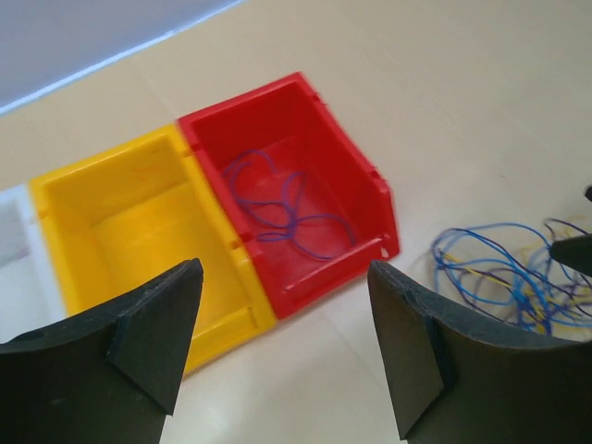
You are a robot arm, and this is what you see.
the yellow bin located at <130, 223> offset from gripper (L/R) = 6 in left
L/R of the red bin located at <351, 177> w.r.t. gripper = right
